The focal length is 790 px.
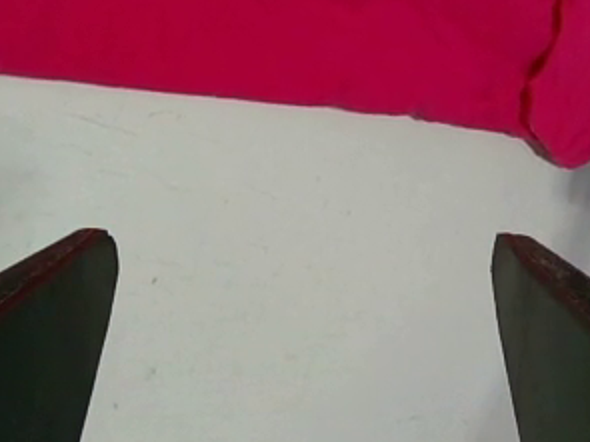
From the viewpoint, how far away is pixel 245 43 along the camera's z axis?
31.1 centimetres

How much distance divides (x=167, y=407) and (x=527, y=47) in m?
0.32

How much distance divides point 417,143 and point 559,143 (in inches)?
7.61

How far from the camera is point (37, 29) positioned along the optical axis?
239mm

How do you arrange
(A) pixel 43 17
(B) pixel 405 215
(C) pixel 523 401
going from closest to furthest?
(C) pixel 523 401
(A) pixel 43 17
(B) pixel 405 215

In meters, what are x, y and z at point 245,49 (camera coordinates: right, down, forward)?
(-0.020, -0.069, 0.312)

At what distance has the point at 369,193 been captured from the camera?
434 mm

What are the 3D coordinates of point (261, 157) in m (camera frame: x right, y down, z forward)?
(-0.015, -0.029, 0.353)

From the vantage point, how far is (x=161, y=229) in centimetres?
32.0

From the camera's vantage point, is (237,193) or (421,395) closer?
(237,193)

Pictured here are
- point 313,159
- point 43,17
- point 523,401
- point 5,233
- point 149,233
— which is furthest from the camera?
point 313,159

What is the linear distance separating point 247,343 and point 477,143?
0.733 feet

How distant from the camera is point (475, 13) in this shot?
1.432 feet

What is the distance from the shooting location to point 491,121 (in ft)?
1.68

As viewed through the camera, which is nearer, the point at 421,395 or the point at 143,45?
the point at 143,45

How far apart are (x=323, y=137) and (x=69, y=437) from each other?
268mm

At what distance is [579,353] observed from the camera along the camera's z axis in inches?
3.85

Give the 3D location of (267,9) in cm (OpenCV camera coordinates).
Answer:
(-1.1, -8.6, 31.3)

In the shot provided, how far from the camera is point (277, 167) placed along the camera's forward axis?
365mm

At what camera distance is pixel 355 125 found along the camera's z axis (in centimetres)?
40.1

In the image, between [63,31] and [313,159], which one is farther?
[313,159]

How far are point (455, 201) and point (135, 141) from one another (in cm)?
28.6

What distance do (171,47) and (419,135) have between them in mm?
209
